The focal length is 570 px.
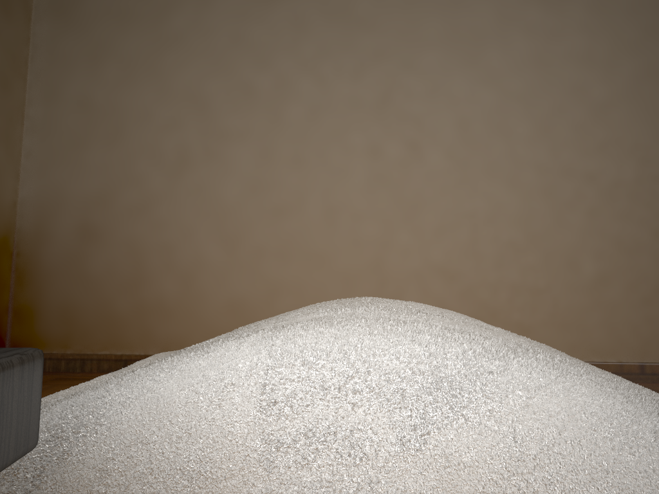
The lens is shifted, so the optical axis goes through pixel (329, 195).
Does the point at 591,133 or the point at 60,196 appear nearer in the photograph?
the point at 591,133

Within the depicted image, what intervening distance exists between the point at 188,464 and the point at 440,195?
2828 mm

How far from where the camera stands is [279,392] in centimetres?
37

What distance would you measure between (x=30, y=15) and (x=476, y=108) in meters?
2.70

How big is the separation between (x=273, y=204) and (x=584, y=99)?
1789 millimetres

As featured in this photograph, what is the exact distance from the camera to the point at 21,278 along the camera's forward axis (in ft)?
10.6

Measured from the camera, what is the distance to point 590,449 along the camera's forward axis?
34cm

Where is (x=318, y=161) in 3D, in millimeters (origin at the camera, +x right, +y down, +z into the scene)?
(-59, -190, 3172)

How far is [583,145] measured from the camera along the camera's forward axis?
3.06 m

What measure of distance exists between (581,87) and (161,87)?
2.36m

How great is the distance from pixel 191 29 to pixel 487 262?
2.14 m

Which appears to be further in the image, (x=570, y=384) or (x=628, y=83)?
(x=628, y=83)

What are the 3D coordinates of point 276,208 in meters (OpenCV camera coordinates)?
(-0.29, 0.07, 3.16)

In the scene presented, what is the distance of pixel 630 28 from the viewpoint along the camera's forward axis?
10.2 ft

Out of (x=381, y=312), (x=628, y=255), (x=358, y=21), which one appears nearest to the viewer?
(x=381, y=312)

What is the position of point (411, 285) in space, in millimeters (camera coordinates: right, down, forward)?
(439, 478, 3038)

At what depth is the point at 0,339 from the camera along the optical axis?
10.3 feet

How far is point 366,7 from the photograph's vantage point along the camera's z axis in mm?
3267

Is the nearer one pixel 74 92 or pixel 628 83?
pixel 628 83

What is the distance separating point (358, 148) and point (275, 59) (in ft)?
2.34

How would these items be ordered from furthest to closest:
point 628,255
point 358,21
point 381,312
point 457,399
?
point 358,21 > point 628,255 > point 381,312 > point 457,399

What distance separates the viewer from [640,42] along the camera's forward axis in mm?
3106

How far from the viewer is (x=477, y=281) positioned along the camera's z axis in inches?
119
